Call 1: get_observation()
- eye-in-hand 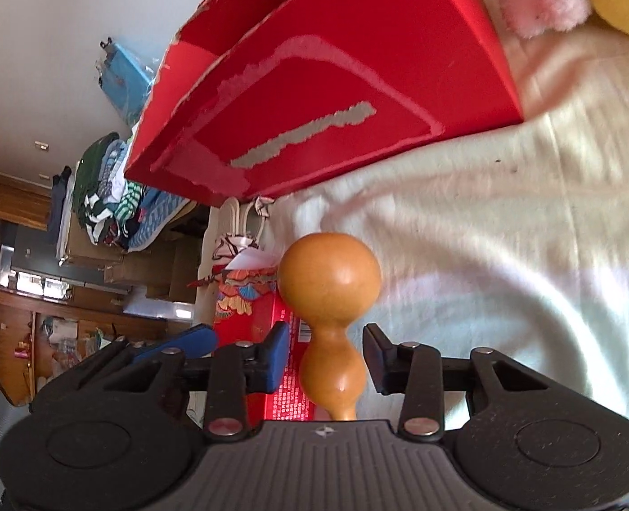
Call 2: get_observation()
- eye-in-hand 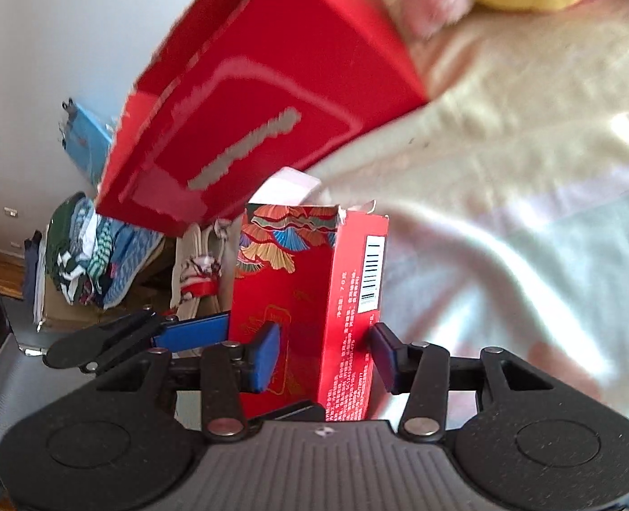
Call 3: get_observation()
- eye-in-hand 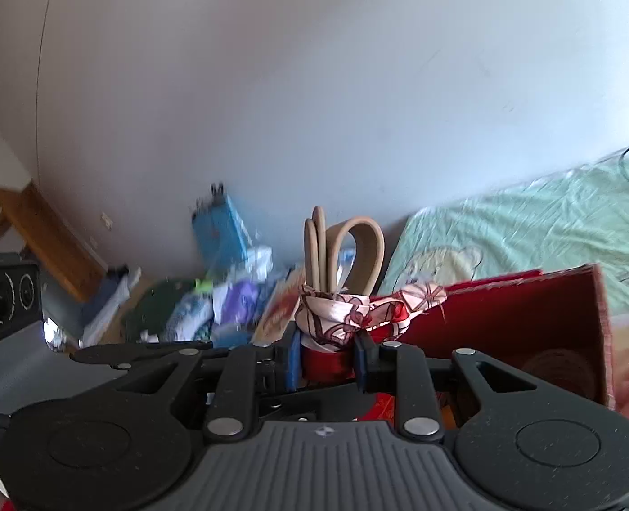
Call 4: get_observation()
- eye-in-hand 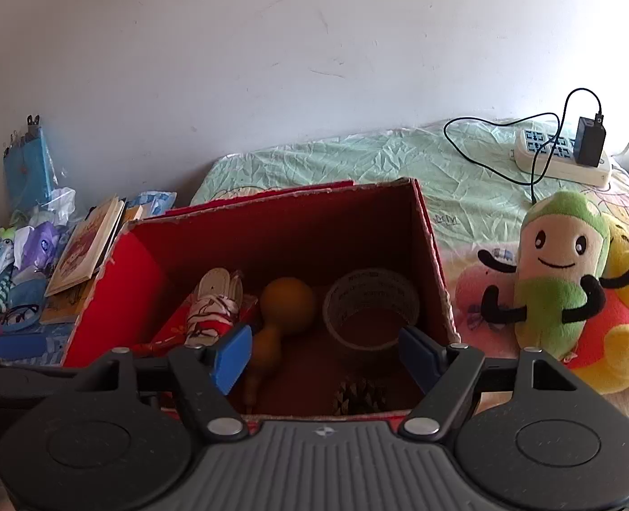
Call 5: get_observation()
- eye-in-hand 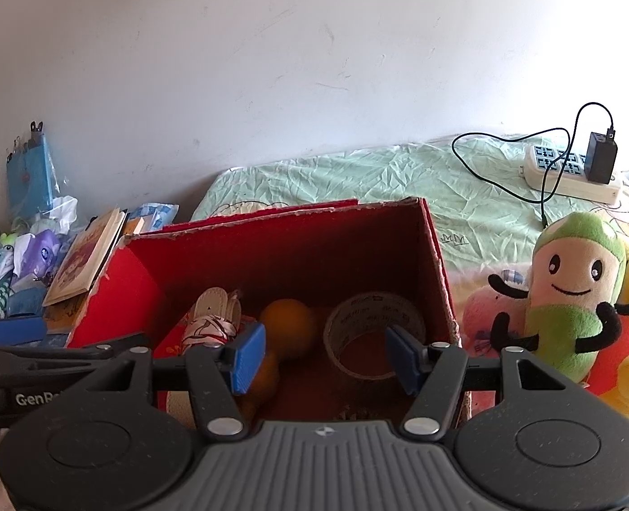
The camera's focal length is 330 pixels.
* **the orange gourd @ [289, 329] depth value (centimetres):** 29
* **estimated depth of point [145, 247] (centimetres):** 32
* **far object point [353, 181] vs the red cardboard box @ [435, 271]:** point [353, 181]
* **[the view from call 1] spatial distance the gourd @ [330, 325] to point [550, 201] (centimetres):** 12
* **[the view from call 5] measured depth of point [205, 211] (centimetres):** 56
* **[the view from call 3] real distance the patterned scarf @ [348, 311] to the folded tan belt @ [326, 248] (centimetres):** 3
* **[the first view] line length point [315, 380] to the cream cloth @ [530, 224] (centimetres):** 13
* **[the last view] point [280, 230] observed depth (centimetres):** 29
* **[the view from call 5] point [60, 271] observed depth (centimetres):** 51
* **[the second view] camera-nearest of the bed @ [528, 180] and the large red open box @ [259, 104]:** bed
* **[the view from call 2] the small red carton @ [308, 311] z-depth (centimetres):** 13
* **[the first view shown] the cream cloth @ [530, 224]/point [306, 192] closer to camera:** cream cloth @ [530, 224]
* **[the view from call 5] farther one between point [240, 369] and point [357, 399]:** point [357, 399]
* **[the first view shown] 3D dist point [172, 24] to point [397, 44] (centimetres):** 81
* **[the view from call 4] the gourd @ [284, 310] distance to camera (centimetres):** 31
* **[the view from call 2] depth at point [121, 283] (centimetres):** 71
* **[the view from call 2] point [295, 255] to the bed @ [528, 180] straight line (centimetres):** 12
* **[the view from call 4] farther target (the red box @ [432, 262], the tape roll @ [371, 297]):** tape roll
